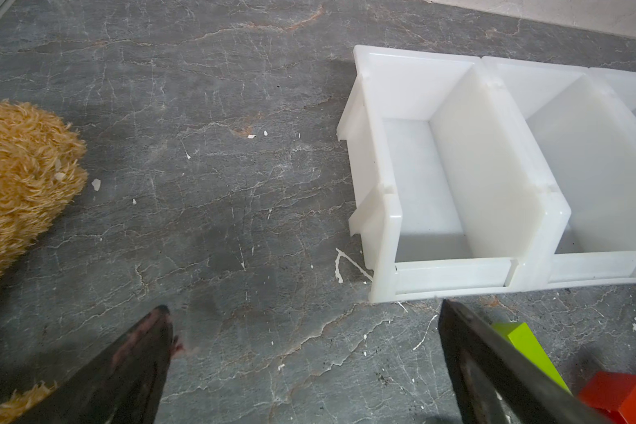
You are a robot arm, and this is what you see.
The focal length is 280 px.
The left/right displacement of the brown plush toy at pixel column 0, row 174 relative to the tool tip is 0.156 metres to the left.
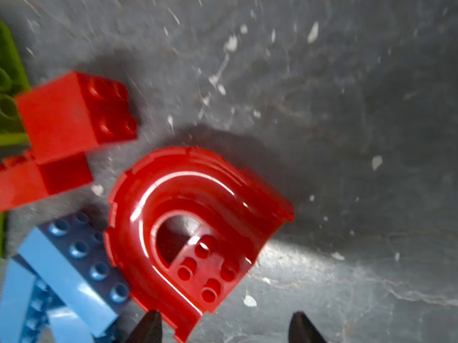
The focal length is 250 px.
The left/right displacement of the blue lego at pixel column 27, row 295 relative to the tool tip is 0.120 metres to the left.
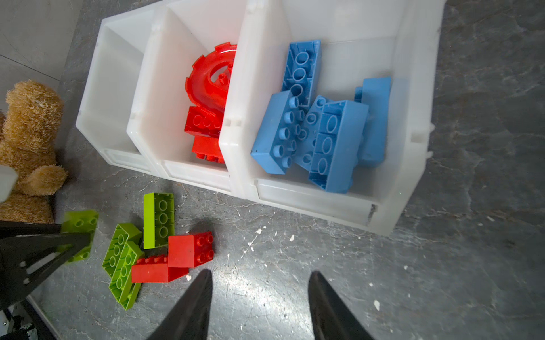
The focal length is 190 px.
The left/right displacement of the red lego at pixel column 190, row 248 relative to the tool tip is 0.080 metres to the left.
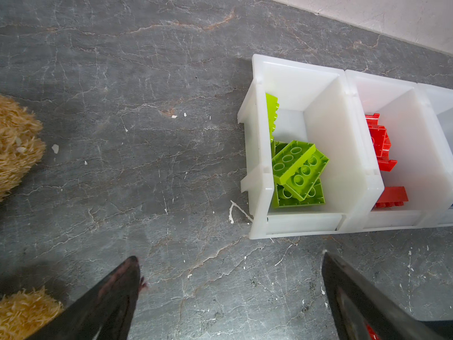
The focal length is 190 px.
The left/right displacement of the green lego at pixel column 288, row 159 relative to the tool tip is 0.065 metres to the right.
